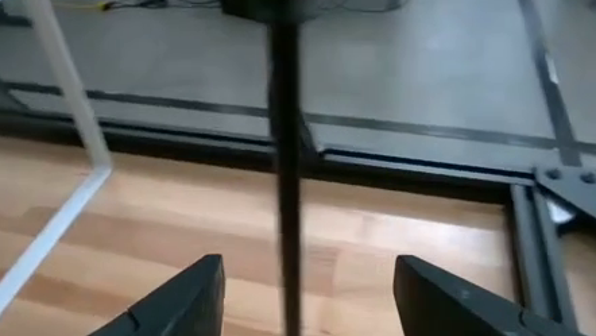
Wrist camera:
Estimate, in the real 3D scene, the distance from point (430, 97) to point (117, 302). (Unit: cm) Number only.
Answer:
199
For this image, is the camera closer to point (117, 302) or not, when compared with point (364, 15)?
Answer:
Yes.
please estimate depth for point (430, 97)
(Unit: cm) Number only.
Answer:
207
Give an estimate of the distance between point (51, 39) and point (464, 269). (Unit: cm) Number only.
Answer:
30
For point (464, 269) and point (33, 46), whose distance to the camera is larger?
Answer:
point (33, 46)
